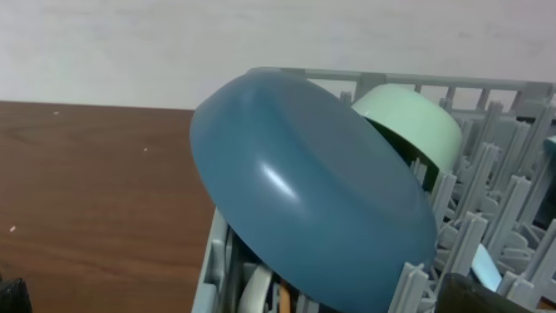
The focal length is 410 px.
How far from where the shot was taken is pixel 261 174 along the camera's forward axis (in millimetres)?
220

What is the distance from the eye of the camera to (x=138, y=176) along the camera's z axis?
443 mm

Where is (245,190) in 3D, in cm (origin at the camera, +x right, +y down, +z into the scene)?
(-1.8, 1.8, 22.0)

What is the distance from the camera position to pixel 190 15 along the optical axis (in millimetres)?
546

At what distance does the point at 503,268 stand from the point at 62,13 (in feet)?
1.94

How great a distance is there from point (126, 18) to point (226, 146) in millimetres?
405

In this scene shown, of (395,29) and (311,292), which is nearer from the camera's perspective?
(311,292)

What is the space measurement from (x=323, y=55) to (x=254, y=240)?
0.41 metres

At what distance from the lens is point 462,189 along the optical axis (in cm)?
40.7

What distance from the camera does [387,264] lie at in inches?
9.11

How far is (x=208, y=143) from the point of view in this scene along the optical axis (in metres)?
0.24

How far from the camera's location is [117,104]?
23.80 inches

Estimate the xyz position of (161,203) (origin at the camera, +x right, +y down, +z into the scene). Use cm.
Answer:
(-11.9, 4.7, 40.5)

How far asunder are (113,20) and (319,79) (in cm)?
29.9

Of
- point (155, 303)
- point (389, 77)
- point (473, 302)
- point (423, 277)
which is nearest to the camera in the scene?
point (473, 302)

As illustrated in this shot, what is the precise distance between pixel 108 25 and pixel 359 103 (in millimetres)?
372

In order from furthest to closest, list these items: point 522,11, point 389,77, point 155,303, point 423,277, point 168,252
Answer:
point 522,11, point 389,77, point 168,252, point 155,303, point 423,277

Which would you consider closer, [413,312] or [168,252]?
[413,312]

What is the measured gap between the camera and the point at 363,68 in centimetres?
59.2

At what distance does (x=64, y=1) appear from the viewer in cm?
52.8

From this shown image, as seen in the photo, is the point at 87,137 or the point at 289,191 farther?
the point at 87,137

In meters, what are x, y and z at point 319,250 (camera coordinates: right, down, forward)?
(0.021, 0.049, 0.217)

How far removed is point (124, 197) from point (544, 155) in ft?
1.26
